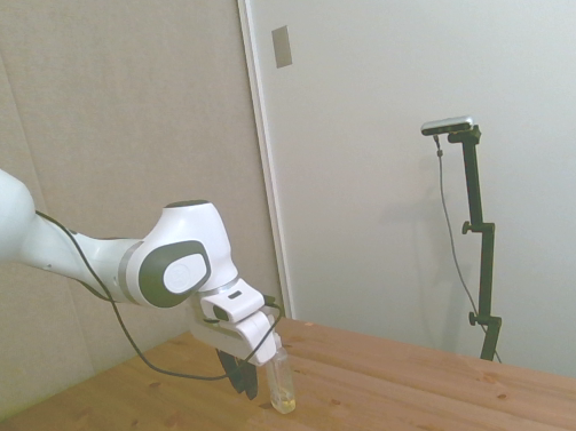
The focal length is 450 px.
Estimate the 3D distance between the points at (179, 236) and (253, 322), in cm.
16.6
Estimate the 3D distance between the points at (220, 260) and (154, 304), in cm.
12.1
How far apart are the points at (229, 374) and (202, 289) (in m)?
0.19
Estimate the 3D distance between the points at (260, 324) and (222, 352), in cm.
13.7
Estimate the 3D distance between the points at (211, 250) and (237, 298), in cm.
8.1
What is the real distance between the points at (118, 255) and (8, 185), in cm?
19.1
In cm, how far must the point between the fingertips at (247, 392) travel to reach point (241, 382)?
2.3
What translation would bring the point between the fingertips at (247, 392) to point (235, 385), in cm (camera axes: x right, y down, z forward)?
-2.2, -1.1, 0.2
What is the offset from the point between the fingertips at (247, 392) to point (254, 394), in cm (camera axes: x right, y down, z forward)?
1.4, -0.3, -2.3
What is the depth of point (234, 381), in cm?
78.8
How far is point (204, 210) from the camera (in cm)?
65.4
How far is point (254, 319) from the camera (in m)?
0.67
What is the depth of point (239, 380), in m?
0.80
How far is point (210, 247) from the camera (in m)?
0.66
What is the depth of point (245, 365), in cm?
73.1
